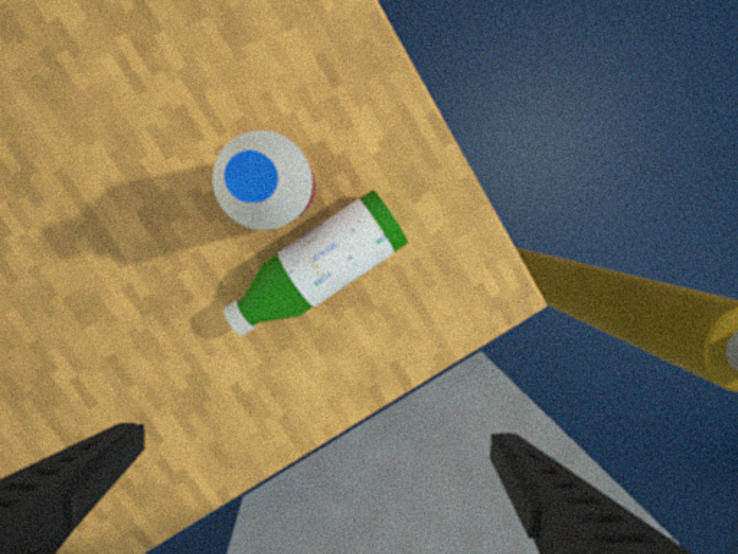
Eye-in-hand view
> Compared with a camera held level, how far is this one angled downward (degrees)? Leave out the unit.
81
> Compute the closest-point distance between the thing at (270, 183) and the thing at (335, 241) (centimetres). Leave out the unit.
1.6
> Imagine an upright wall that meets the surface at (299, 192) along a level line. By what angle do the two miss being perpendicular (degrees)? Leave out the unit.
62
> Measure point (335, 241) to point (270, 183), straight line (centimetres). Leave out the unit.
14.3
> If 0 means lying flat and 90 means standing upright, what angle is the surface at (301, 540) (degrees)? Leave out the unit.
90
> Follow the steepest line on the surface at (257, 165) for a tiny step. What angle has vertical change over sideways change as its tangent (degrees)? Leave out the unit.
0
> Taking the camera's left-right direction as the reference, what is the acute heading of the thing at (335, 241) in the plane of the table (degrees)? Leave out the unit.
34
